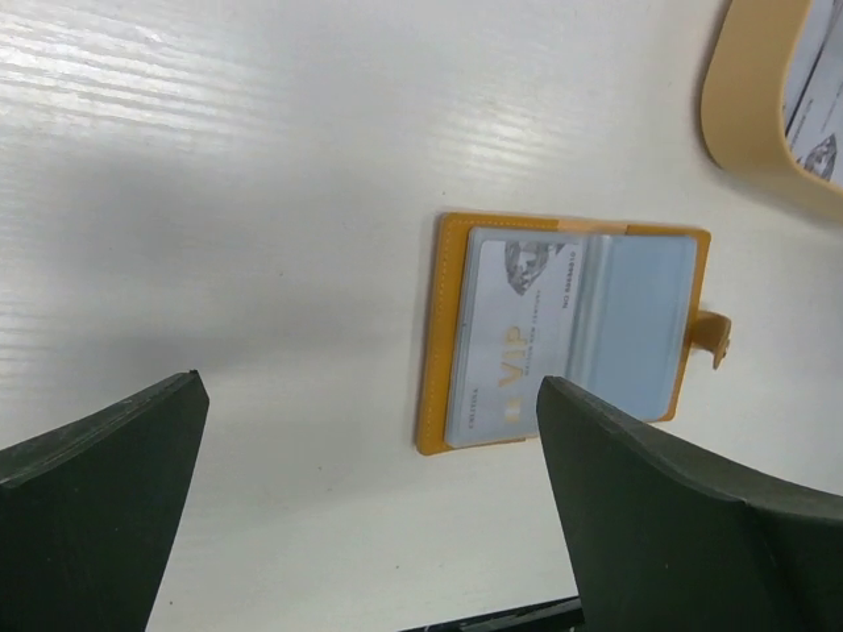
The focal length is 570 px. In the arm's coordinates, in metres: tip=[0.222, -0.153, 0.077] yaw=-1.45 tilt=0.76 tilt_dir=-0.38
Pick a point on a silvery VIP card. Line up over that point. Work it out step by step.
Silvery VIP card: at (524, 262)
Where the gripper would land: (300, 323)
Error right in the picture ≈ 0.096 m
Error up in the picture ≈ 0.019 m
Picture right, in the arm's axes = (cos(yaw), sin(yaw)) = (cos(-1.45), sin(-1.45)) = (0.121, -0.993)
Picture up, in the arm's axes = (-sin(yaw), cos(yaw)) = (0.993, 0.121)
Move = error right × picture right + error up × picture up = 0.096 × (0.121, -0.993) + 0.019 × (0.993, 0.121) = (0.030, -0.093) m
Goal = tip + move = (0.222, -0.153) + (0.030, -0.093) = (0.252, -0.246) m
Length of the move = √(0.030² + (-0.093)²) = 0.098 m
Lined up to begin with (within 0.02 m)? 0.098 ≥ 0.02, so no
